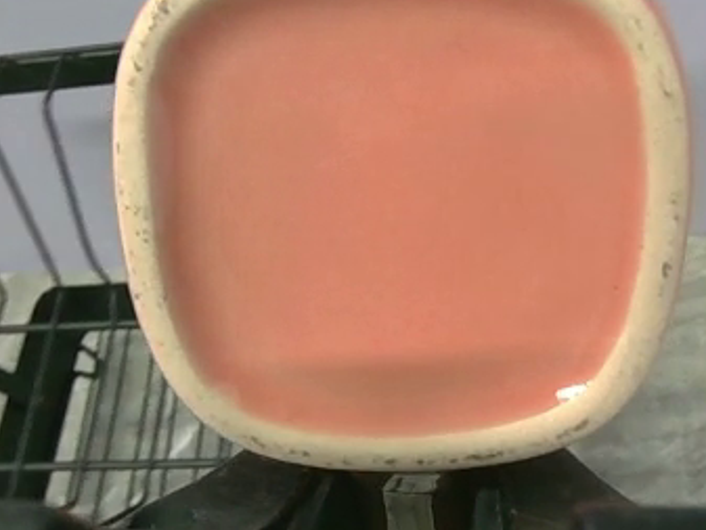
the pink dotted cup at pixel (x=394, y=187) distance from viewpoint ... 3 in
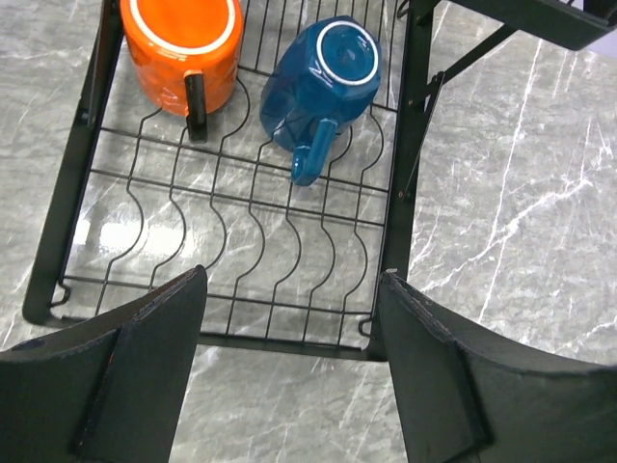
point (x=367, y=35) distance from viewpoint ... 11 in
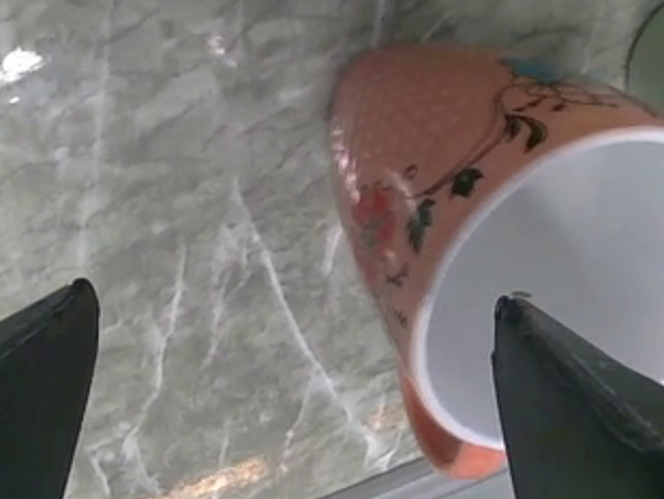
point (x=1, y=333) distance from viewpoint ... 5 in
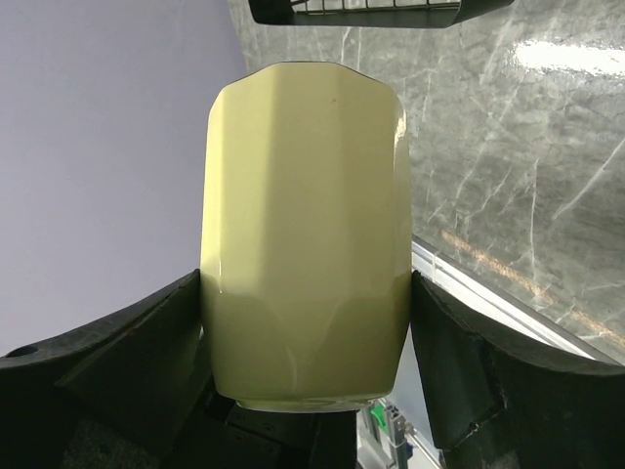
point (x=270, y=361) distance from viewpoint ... 5 in
